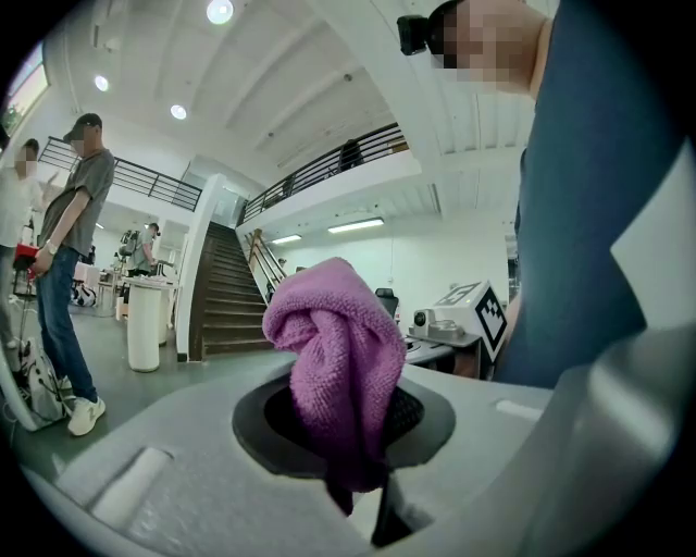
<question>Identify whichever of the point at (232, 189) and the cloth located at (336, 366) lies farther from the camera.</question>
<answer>The point at (232, 189)</answer>
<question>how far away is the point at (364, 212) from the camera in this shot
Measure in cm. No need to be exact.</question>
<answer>Approx. 310 cm</answer>
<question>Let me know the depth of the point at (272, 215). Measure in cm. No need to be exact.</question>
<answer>Approx. 338 cm</answer>
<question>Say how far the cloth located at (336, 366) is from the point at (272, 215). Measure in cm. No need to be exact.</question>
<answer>Approx. 395 cm</answer>
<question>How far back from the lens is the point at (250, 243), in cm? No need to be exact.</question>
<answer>Approx. 389 cm</answer>
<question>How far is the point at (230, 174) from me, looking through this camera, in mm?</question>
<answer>Approx. 4652 mm</answer>
